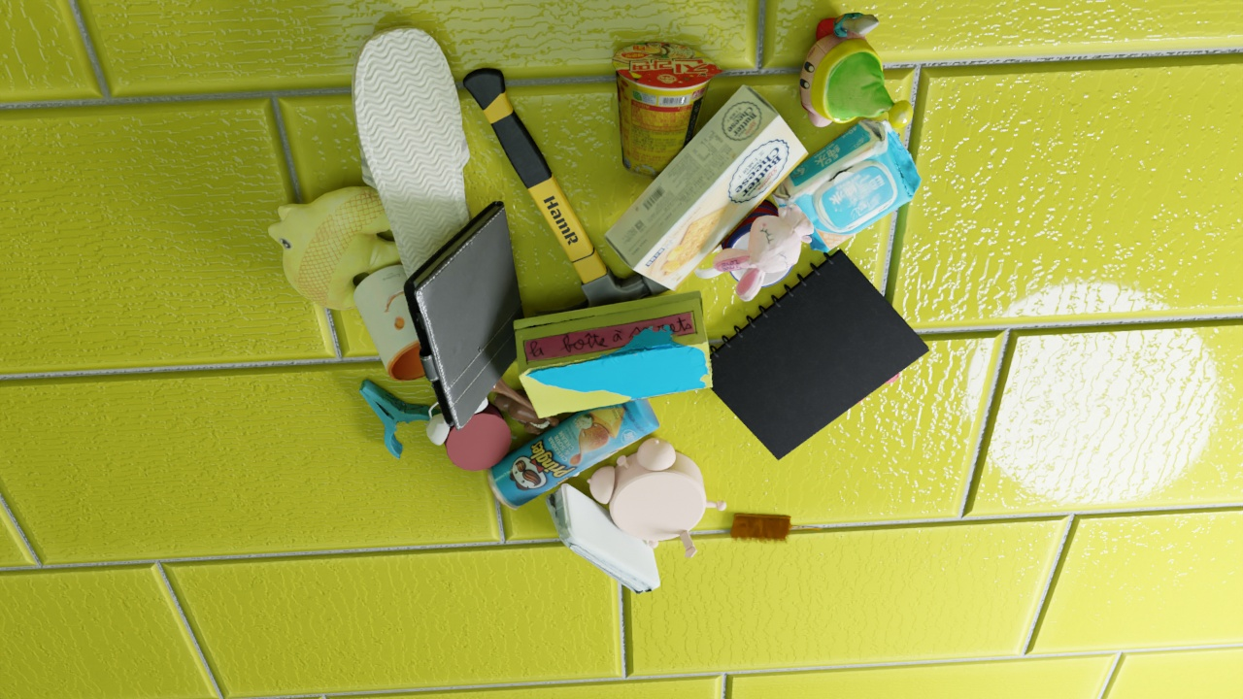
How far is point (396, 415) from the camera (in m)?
1.13
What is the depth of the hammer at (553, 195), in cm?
98.1
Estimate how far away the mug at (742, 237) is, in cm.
99.1
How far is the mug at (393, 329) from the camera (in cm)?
99.8
